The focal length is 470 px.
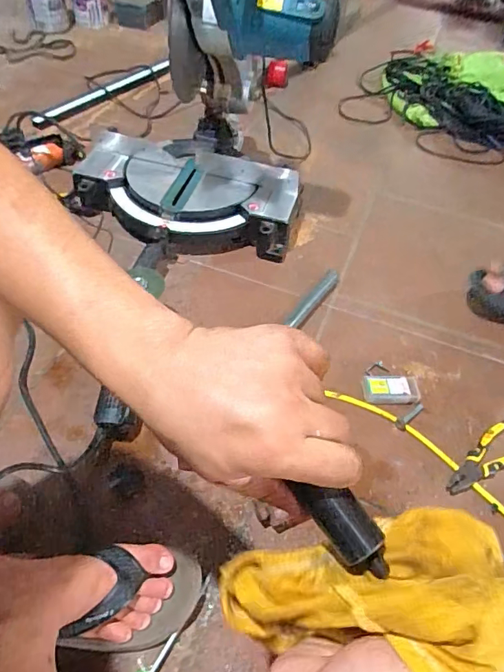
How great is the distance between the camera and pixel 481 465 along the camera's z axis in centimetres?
71.7

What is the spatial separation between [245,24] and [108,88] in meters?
0.739

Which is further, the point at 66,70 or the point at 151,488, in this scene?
the point at 66,70

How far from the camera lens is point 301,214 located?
1.089 m

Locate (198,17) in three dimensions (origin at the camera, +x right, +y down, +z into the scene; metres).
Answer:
(-0.088, -0.516, 0.796)

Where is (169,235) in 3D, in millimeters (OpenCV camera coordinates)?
(-166, -199, 955)

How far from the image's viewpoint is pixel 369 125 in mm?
1456

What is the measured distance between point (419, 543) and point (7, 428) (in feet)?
2.046

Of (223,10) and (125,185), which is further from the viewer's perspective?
(125,185)

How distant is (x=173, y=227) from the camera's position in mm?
956

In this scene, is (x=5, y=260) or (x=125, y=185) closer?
(x=5, y=260)

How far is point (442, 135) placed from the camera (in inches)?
54.90

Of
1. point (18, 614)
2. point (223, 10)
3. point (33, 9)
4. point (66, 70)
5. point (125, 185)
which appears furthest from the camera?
point (33, 9)

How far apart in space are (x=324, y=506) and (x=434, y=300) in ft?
2.535

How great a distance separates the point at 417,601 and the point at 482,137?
4.840ft

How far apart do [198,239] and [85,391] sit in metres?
0.394

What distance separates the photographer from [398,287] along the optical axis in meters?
0.972

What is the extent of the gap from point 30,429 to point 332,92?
4.470ft

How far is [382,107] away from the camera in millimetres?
1499

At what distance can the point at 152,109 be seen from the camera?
136.7 centimetres

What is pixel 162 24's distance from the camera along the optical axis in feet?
5.756

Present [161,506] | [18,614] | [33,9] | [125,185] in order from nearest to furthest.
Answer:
[18,614]
[161,506]
[125,185]
[33,9]

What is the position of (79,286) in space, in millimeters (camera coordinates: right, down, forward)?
(-99, -28, 271)
